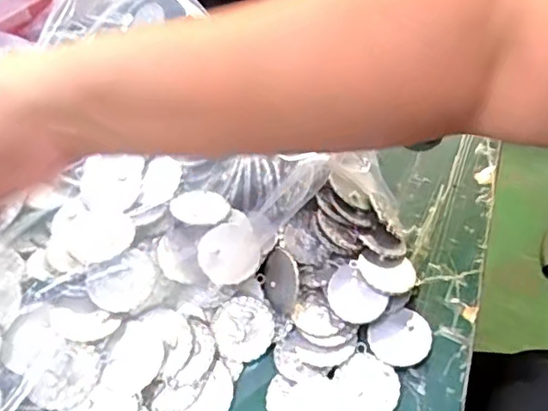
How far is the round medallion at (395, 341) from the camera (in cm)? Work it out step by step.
Edges: (366, 338), (432, 338)
True size ≈ 4.0 cm
Size in the image = 432 − 366 = 66 px
Focal length ≈ 580 px
Distance from the camera = focal length × true size ÷ size in the image = 580 × 4.0 ÷ 66 = 35.2 cm
